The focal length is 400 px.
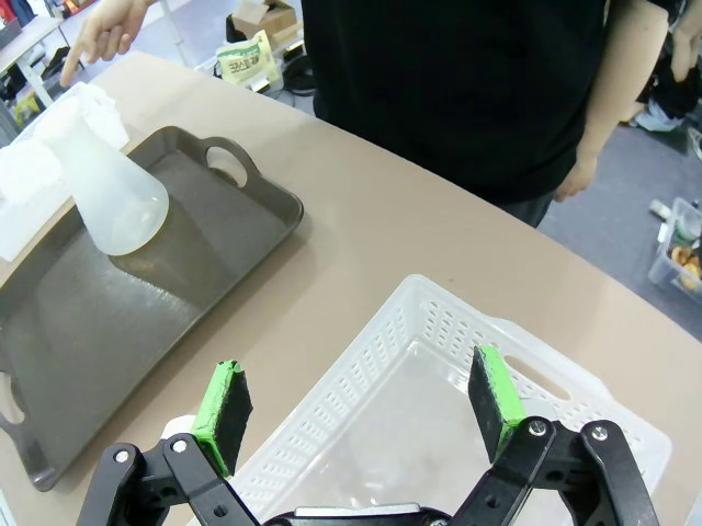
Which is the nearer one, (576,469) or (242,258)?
(576,469)

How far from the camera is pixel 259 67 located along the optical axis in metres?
1.822

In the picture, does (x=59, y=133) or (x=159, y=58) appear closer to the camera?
(x=59, y=133)

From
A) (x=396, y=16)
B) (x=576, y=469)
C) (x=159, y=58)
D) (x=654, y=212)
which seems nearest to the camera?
(x=576, y=469)

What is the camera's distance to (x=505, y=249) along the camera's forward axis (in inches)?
14.29

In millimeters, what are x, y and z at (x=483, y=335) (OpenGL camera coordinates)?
(84, -43, -252)

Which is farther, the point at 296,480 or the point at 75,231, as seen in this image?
the point at 75,231

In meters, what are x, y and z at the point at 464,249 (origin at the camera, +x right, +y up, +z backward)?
(0.103, 0.021, -0.369)

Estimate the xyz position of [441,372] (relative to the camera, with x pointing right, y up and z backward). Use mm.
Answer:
(68, -81, -307)

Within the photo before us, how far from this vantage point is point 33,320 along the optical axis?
0.380 metres

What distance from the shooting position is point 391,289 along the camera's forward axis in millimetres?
356

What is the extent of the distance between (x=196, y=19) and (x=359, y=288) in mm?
3473

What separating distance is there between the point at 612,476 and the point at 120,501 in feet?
0.351

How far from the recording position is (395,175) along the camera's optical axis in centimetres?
42.8

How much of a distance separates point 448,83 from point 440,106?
3.2cm

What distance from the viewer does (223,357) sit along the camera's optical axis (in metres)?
0.338

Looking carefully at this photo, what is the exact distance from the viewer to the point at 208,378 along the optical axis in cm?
33.0

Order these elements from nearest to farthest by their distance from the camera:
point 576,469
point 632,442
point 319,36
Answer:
point 576,469 < point 632,442 < point 319,36

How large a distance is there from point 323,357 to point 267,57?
1.938 metres

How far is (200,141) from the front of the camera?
439mm

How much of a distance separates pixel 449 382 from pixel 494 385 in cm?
20.5

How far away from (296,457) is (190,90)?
0.612 meters

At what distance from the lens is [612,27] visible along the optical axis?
305 mm
